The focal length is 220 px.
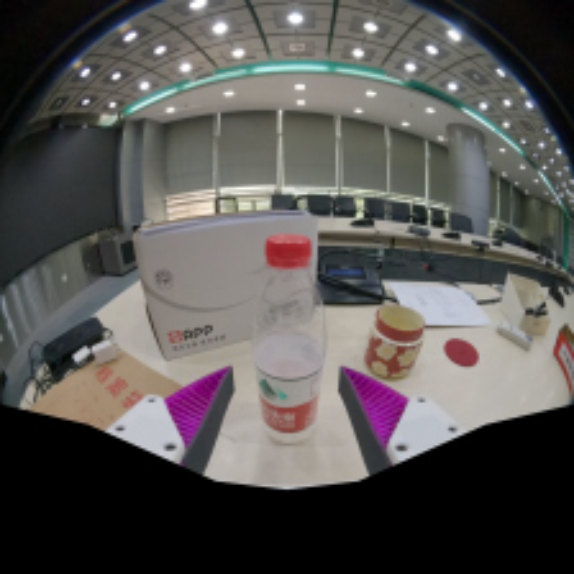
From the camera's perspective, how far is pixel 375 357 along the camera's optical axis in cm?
31.0

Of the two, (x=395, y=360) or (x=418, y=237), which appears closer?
(x=395, y=360)

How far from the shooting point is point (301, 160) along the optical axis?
14.609 feet

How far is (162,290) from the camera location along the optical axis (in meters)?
0.30

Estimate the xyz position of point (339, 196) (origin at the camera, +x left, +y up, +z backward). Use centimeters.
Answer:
(-114.7, 201.4, -466.0)

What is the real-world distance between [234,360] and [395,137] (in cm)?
628.8

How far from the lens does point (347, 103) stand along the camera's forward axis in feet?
10.57

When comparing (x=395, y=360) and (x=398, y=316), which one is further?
(x=398, y=316)

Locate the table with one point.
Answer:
(475, 390)

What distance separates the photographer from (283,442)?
8.27 inches

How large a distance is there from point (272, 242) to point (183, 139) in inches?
216.38

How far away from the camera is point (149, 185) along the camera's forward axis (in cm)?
354.0

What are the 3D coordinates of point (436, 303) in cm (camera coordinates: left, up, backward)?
(-39.6, -4.8, -50.0)

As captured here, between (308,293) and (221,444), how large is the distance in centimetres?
21.3

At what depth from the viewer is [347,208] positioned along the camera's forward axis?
15.505ft

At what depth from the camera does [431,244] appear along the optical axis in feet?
5.08

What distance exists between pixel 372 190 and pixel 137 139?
5531 mm

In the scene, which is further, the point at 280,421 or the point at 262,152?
the point at 262,152
